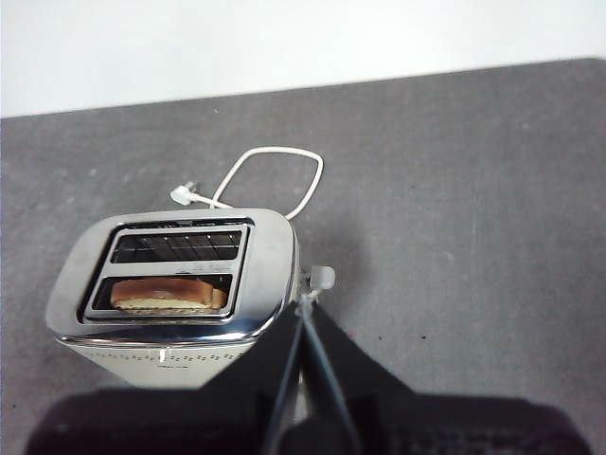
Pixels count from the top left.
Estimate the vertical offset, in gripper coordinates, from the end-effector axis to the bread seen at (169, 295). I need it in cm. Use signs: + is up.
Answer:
-11.5
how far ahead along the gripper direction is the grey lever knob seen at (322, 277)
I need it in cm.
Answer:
27.9
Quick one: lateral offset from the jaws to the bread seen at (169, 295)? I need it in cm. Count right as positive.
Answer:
-12.0
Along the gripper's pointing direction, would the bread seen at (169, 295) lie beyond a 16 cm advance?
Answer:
yep
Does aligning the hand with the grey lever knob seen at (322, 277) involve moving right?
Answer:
yep
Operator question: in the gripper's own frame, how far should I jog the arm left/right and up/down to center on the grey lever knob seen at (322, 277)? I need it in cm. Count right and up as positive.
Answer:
(1.3, -13.8)
